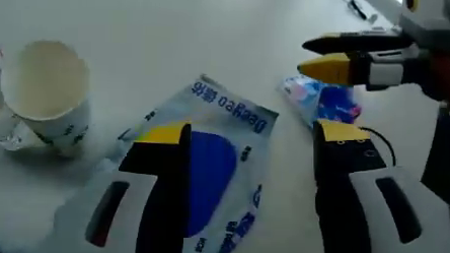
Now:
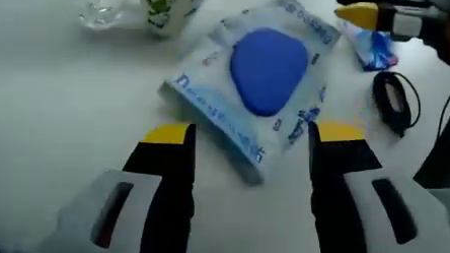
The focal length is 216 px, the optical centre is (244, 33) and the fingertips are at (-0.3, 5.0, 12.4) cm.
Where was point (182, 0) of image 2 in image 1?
[58, 136]
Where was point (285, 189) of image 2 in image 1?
out of view
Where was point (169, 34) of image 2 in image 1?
[71, 155]
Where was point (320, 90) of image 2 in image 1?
[255, 192]
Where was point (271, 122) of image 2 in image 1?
[192, 242]
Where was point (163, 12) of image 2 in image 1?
[50, 143]
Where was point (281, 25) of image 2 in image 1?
[198, 122]
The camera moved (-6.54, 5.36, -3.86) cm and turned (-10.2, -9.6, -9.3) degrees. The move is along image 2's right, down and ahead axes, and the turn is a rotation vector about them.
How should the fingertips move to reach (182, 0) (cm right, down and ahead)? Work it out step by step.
Match in image 1: (58, 136)
Lens distortion: too large to triangulate
Depth by eye ~ 15.4 cm
Right of the camera ~ -4.6 cm
Down from the camera ~ -2.4 cm
From the fingertips = (right, down, depth) - fingertips = (-4.6, -2.4, 15.4) - (-0.3, 5.0, 12.4) = (-4.3, -7.4, 3.0) cm
Between the fingers? no
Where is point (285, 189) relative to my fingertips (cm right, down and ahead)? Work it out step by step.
Match in image 1: out of view, so can't triangulate
Depth by eye ~ 14.2 cm
Right of the camera ~ 3.3 cm
Down from the camera ~ 12.9 cm
From the fingertips = (right, down, depth) - fingertips = (3.3, 12.9, 14.2) - (-0.3, 5.0, 12.4) = (3.6, 7.9, 1.8) cm
Between the fingers? no
